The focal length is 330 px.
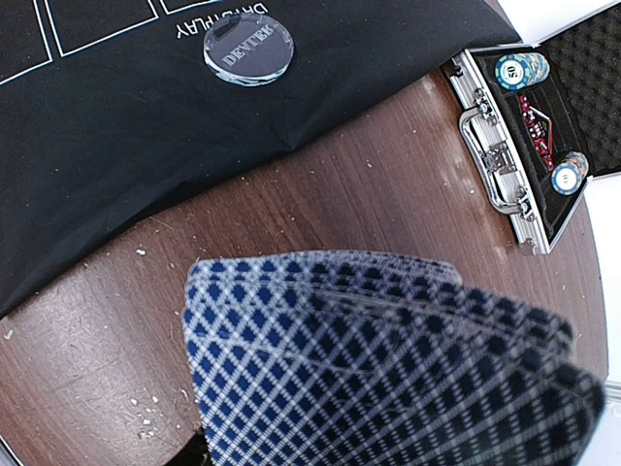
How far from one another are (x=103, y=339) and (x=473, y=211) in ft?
0.973

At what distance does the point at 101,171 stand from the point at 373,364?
0.170m

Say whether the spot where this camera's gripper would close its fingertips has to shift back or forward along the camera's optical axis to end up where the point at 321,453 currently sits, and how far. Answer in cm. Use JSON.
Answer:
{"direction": "back", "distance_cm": 4.0}

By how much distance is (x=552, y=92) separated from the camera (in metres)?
0.328

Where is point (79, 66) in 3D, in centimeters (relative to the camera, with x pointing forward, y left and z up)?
(14.9, 14.5, 10.0)

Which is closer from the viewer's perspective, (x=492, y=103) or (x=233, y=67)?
(x=233, y=67)

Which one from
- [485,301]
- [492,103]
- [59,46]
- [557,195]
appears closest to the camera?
[485,301]

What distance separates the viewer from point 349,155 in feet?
0.738

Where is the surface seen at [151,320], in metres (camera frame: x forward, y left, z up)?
(0.164, 0.091, -0.051)

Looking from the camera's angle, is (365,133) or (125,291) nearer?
(125,291)

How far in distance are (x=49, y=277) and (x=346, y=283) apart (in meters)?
0.166

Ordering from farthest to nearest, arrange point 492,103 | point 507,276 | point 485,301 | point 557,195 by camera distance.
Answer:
point 557,195 > point 507,276 > point 492,103 > point 485,301

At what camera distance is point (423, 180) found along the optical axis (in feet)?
0.822

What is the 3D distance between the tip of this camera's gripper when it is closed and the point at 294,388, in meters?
0.052

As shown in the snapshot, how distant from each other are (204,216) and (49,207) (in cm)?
9.0

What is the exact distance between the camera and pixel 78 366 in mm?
143

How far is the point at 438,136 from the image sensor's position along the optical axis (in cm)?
26.3

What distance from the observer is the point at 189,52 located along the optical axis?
181 millimetres

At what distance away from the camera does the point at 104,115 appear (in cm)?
15.5

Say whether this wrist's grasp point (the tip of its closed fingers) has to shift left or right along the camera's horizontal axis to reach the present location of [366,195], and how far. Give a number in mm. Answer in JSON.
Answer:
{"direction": "right", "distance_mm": 34}

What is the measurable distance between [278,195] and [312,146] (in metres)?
0.042

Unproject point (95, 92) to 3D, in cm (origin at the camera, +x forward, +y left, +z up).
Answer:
(15.3, 13.0, 8.1)

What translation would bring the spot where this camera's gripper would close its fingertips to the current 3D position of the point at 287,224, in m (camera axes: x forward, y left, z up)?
(0.110, 0.019, 0.058)

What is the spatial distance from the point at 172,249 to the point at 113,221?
0.038 meters

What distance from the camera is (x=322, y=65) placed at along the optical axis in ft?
0.677

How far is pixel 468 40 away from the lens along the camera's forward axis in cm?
22.3

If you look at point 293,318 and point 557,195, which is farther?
point 557,195
